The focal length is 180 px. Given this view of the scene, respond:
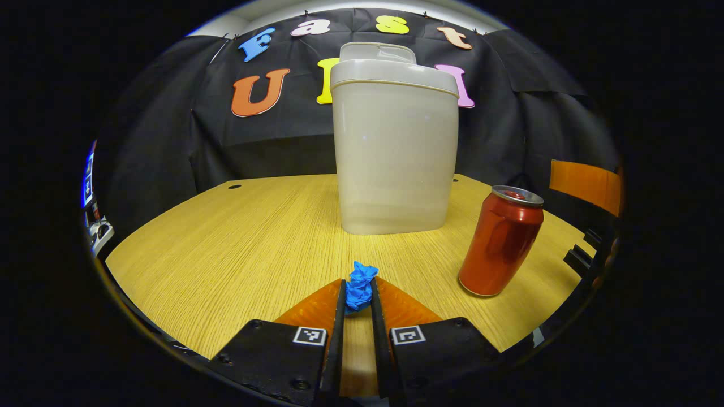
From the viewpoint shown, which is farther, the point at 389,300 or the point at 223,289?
the point at 223,289

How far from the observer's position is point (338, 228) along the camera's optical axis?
0.293 meters

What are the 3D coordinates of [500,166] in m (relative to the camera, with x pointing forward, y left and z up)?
(0.635, -0.658, 0.218)

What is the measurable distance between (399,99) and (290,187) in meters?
0.443

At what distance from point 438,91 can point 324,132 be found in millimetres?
534

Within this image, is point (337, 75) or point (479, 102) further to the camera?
point (479, 102)

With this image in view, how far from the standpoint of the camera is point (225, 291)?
5.43 inches

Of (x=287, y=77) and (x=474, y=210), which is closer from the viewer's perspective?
(x=474, y=210)

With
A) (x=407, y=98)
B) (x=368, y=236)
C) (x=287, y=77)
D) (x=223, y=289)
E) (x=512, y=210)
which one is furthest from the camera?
(x=287, y=77)

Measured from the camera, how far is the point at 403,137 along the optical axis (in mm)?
207

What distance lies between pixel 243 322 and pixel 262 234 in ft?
0.590

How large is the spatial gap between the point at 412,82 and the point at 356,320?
300 millimetres

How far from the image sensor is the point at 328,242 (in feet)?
0.832

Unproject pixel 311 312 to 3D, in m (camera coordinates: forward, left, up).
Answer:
(0.089, 0.029, -0.072)

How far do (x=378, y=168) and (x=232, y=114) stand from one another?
78.5cm

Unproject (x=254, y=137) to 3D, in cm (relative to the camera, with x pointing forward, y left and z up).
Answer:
(60.7, 44.1, 33.1)

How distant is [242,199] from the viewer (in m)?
0.419

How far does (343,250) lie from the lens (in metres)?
0.234

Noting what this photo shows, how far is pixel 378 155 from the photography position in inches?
8.54

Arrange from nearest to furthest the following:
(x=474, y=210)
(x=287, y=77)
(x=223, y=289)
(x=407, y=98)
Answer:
1. (x=223, y=289)
2. (x=407, y=98)
3. (x=474, y=210)
4. (x=287, y=77)

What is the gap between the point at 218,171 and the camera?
0.646m

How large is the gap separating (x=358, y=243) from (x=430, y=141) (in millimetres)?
190

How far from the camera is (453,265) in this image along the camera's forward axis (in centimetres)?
19.4
